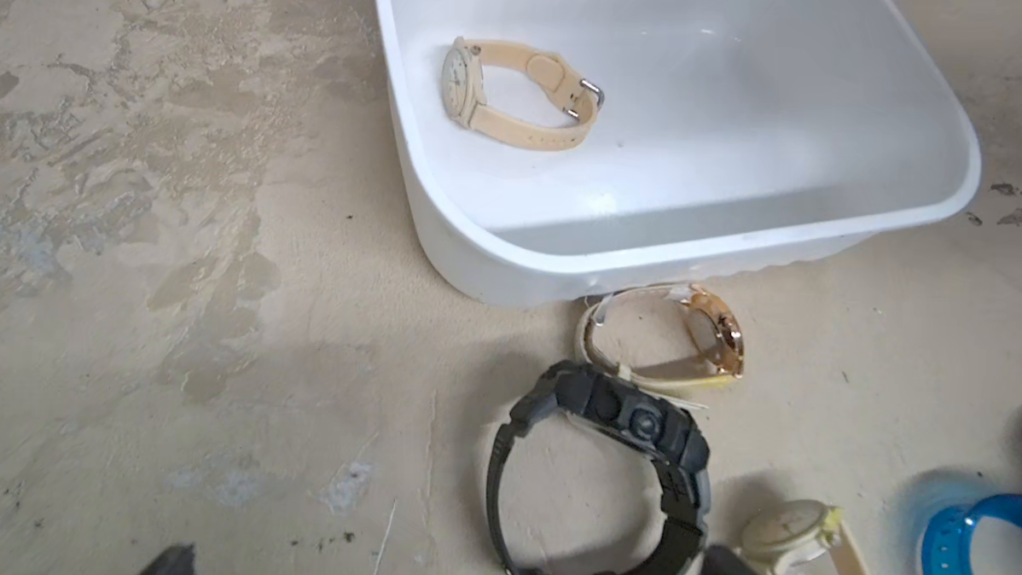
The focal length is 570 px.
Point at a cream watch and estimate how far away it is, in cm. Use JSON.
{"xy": [571, 91], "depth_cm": 28.0}
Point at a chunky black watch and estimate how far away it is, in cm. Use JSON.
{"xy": [644, 421], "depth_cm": 17.5}
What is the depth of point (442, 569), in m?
0.193
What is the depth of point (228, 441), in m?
0.198
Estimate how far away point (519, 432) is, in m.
0.188
